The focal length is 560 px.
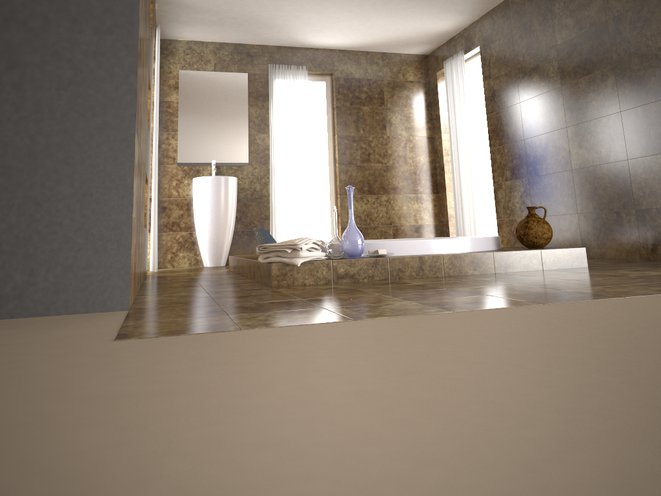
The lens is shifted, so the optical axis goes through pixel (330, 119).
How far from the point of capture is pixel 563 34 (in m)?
4.73

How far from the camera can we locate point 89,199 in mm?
2192

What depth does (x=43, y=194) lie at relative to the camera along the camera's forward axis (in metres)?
2.15

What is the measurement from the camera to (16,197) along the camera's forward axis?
212 centimetres

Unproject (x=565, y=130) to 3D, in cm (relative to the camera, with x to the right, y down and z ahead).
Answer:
(197, 9, 469)

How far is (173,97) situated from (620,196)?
445 cm

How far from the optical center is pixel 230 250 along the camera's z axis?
6.00 meters

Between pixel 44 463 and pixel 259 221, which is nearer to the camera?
pixel 44 463

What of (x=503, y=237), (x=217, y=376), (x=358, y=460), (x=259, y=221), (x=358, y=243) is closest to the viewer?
(x=358, y=460)

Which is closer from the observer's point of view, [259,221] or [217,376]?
[217,376]

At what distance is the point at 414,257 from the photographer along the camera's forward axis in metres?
3.18

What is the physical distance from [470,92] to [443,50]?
61cm

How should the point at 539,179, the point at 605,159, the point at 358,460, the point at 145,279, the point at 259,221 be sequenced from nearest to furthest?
the point at 358,460
the point at 145,279
the point at 605,159
the point at 539,179
the point at 259,221

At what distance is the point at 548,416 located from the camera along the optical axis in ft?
2.45

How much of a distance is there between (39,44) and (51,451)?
6.28 ft

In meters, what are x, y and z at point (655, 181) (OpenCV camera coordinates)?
(2.22, 0.42, 3.82)

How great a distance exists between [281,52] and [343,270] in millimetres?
3989

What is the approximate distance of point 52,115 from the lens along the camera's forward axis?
2.22 m

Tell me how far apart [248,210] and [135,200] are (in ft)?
12.3

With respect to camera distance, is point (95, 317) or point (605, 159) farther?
point (605, 159)

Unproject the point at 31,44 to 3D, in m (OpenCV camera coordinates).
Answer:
(-1.21, -0.30, 2.25)

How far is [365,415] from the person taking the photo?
0.78 m

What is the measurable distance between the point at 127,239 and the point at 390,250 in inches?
64.4
